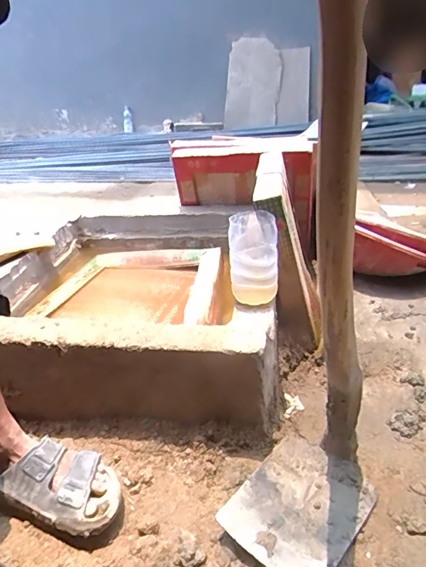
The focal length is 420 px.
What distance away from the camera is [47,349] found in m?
0.728

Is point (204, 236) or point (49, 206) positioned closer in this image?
point (204, 236)

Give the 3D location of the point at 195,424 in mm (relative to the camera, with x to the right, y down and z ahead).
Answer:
(-30, 245, 732)

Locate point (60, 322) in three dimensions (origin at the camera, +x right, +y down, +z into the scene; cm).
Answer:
(-27.7, 7.2, 76.5)

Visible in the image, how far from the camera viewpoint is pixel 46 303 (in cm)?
109.0

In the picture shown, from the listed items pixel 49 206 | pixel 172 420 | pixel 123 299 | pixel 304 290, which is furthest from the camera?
pixel 49 206

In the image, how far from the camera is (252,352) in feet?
2.140

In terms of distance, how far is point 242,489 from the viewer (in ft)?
2.136

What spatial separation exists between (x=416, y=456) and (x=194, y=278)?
0.650 m

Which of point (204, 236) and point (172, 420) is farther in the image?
point (204, 236)

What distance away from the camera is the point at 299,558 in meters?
0.560

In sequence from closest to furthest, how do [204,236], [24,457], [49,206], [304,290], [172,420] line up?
[24,457] < [172,420] < [304,290] < [204,236] < [49,206]

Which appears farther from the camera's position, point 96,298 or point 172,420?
point 96,298

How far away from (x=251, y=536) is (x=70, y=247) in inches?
39.13

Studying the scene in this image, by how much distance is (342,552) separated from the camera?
0.577 meters

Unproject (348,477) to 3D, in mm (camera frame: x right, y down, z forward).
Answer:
(219, 313, 679)

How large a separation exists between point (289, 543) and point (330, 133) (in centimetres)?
53.5

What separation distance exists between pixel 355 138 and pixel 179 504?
0.587 m

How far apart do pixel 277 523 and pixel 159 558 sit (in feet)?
0.571

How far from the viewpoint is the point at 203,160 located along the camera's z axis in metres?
1.207

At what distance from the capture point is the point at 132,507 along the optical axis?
65.8cm

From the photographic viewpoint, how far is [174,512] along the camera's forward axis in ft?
2.138

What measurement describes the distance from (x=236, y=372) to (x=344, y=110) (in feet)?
1.461
